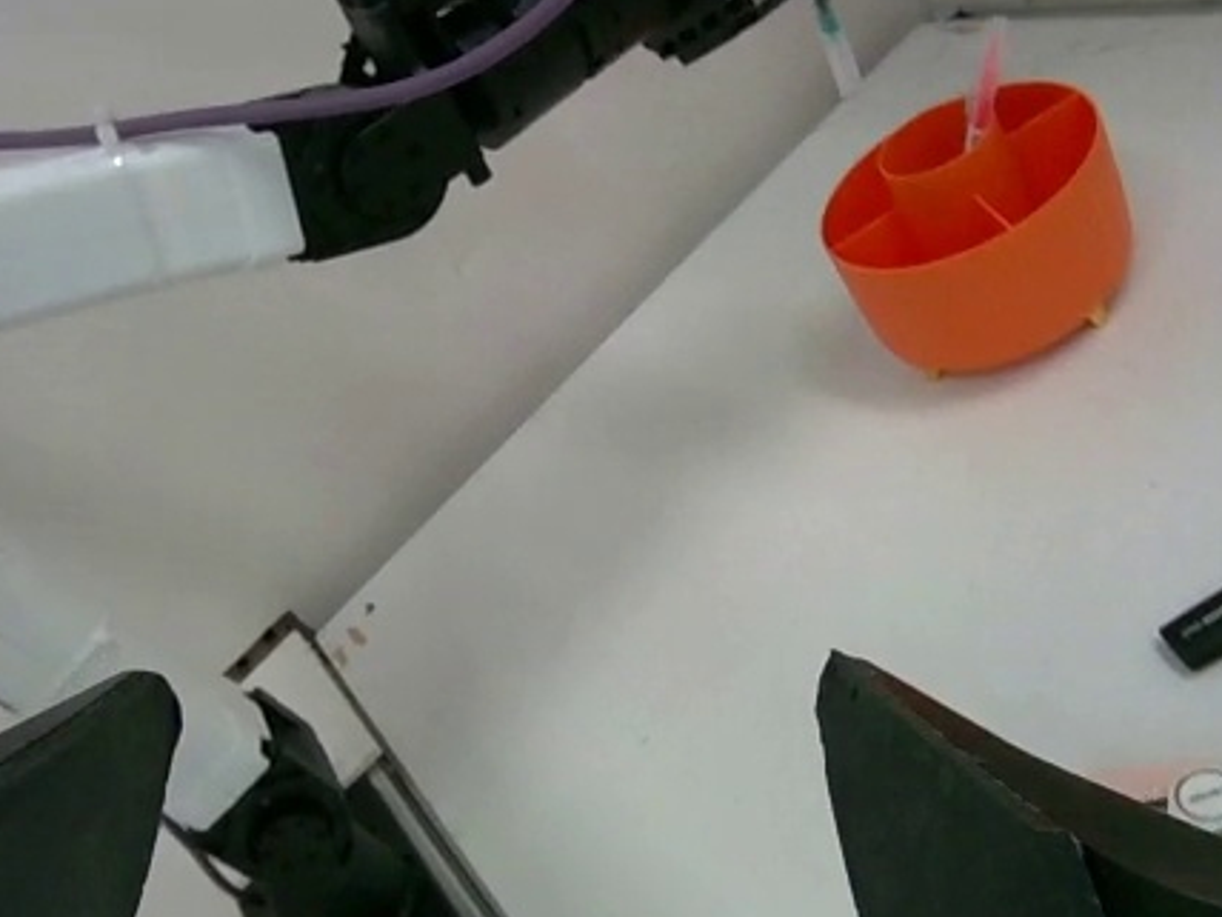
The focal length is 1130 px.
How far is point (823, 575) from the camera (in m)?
0.601
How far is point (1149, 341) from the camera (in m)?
0.572
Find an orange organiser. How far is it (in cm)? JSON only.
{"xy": [975, 255], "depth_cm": 54.8}
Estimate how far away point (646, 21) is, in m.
0.468
